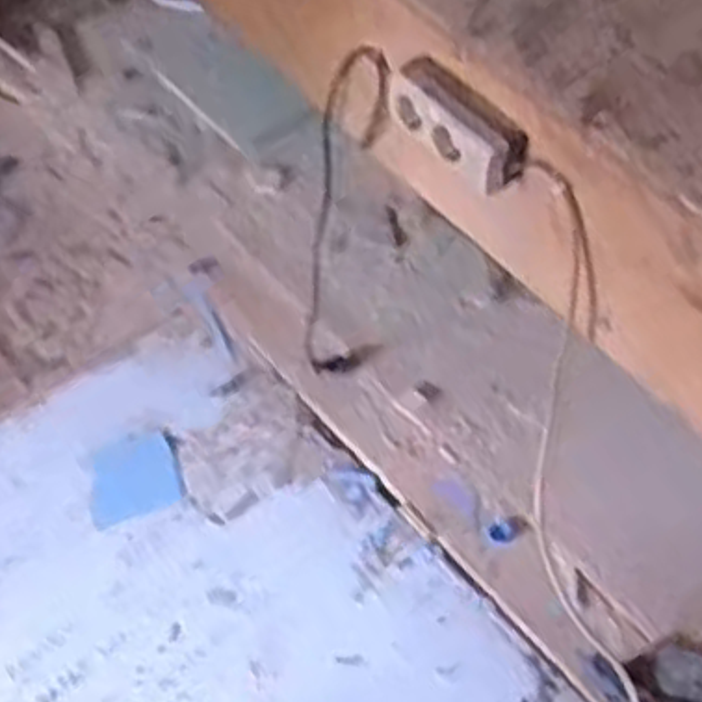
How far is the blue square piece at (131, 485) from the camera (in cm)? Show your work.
Edges: (90, 491), (178, 462)
Physical size ≈ 13.4 cm
Apparent size = √((178 − 90)² + (491 − 462)²) = 93 px
Focal length ≈ 1140 px
Depth = focal length × physical size / apparent size = 1140 × 13.4 / 93 = 164.3 cm
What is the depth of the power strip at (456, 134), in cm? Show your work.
Edges: (397, 70), (520, 174)
Physical size ≈ 14.6 cm
Apparent size = √((520 − 397)² + (174 − 70)²) = 161 px
Depth = focal length × physical size / apparent size = 1140 × 14.6 / 161 = 103.4 cm
